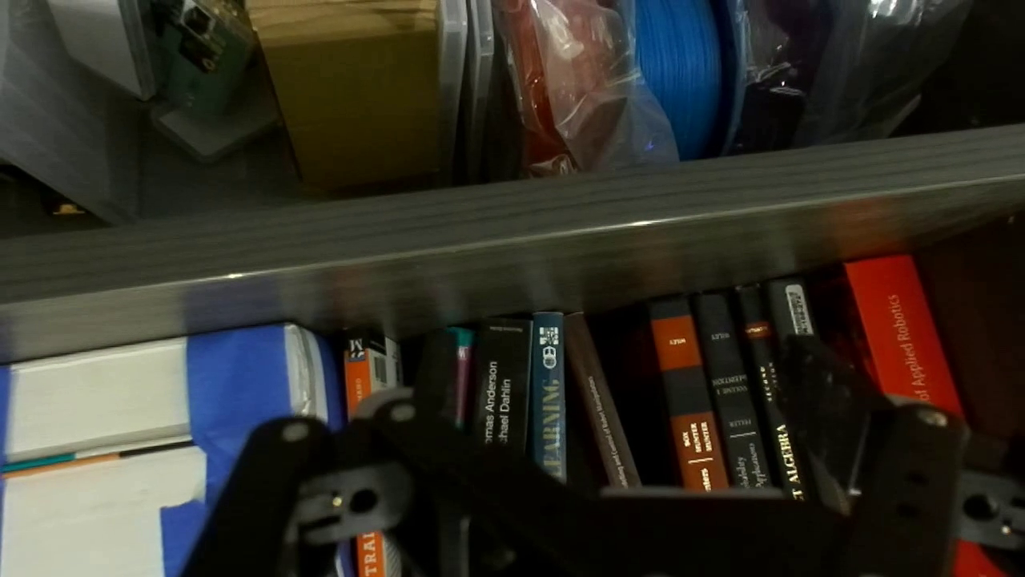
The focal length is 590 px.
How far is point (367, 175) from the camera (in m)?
0.42
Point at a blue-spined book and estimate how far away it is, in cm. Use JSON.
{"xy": [550, 385], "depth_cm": 37.6}
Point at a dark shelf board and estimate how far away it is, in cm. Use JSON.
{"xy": [512, 223], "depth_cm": 22.2}
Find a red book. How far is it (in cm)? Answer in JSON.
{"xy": [905, 328], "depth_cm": 37.8}
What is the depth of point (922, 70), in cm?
36.2
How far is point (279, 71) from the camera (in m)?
0.33
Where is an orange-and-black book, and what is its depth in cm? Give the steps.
Location: (681, 385)
Edges: (666, 399), (707, 391)
Size in pixels = √((707 - 666)² + (399 - 391)²) = 42 px
True size ≈ 2.8 cm
Distance from the camera = focal length × true size / size in pixels = 590 × 2.8 / 42 = 39.3 cm
